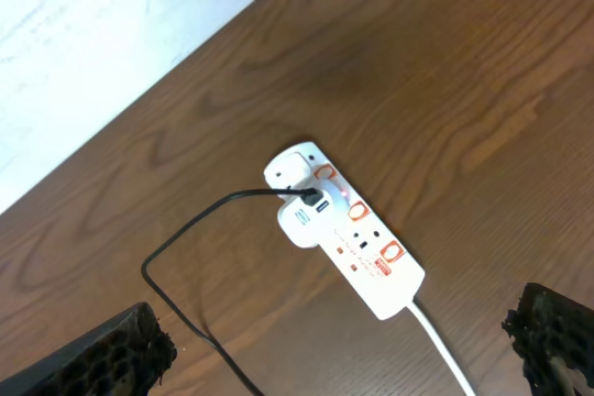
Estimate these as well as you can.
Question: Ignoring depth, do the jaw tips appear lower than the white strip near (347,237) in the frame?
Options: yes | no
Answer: yes

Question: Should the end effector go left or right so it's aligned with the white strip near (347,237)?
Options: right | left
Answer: right

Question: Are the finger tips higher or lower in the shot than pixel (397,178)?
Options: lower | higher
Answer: lower

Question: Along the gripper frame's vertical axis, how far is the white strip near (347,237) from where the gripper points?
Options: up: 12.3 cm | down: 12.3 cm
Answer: down: 12.3 cm

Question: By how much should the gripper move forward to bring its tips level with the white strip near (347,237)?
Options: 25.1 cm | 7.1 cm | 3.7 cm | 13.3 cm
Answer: 25.1 cm

